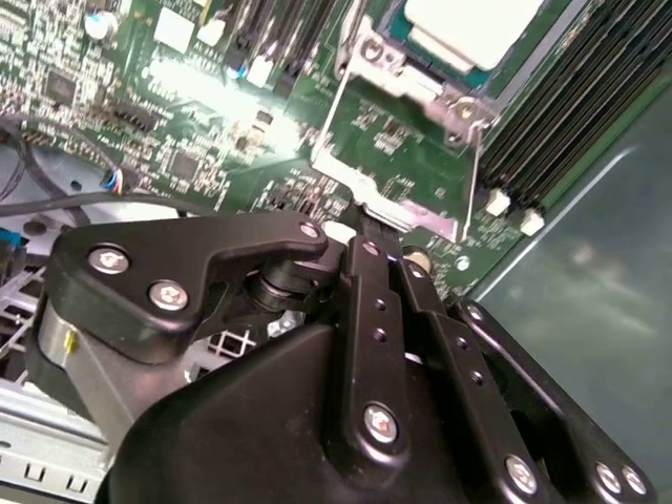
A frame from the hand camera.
Operator: I need to know which is nearer the camera, pixel (153, 17) or pixel (170, 229).
Robot: pixel (170, 229)
Operator: I'd like the distance from the camera to pixel (175, 41). In millimetres, please.
Robot: 166 millimetres
Operator: How far does pixel (41, 133) lie from the point of view of this shot, in millimetres?
Robot: 187 millimetres
Operator: Please verify whether the lens is less than 80 millimetres from pixel (394, 50).
Robot: no
Operator: Estimate how far from the lens pixel (368, 272) is. In millimetres, please.
Robot: 107 millimetres
